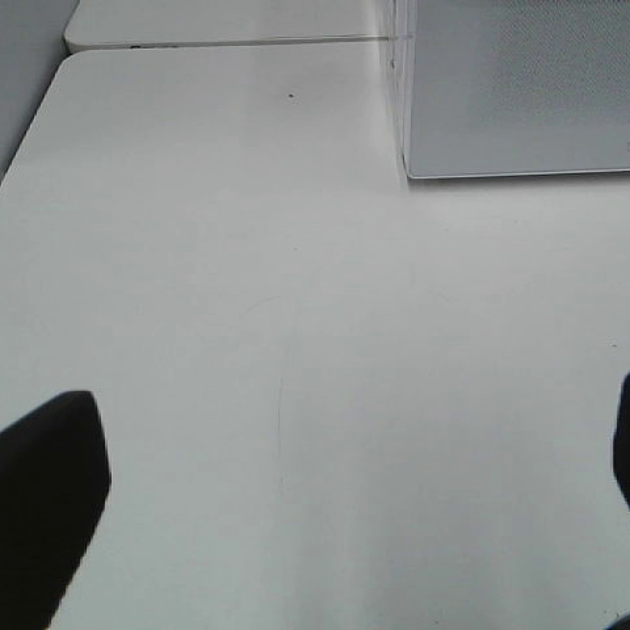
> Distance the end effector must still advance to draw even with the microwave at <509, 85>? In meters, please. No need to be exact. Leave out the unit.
0.38
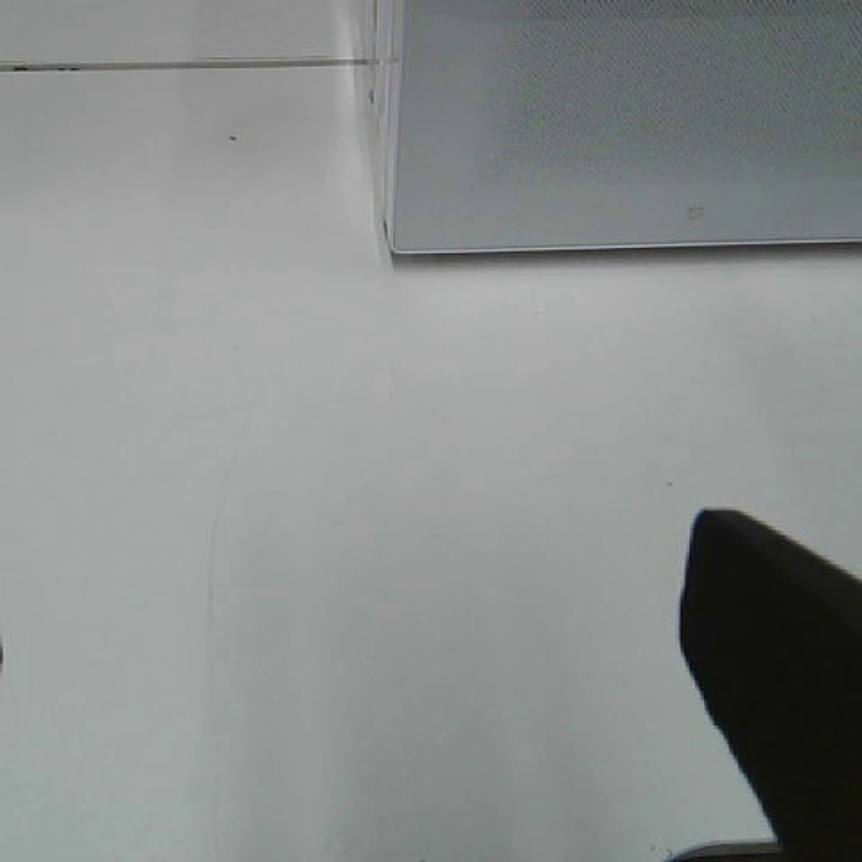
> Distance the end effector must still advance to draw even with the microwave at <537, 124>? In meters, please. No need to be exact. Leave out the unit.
0.37
